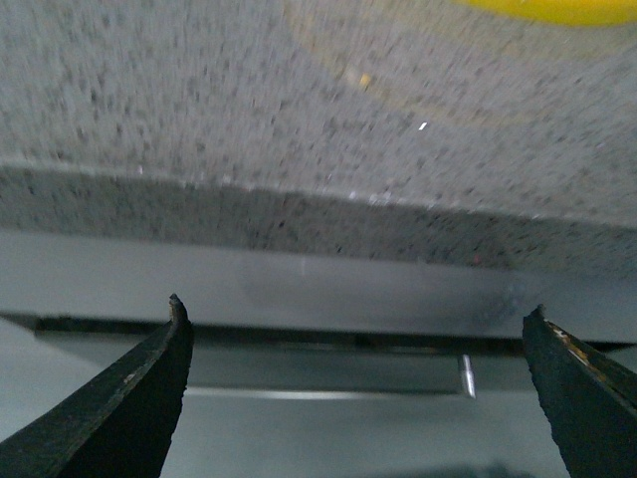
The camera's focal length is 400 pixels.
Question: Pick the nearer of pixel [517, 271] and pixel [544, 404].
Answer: pixel [544, 404]

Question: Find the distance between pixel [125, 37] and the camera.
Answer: 12.9 cm

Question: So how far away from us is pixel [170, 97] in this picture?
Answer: 12.1 cm

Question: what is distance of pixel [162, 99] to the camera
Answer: 12.0 cm

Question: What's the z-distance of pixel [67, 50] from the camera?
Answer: 12.3 cm

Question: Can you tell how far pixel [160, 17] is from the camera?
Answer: 13.6 cm

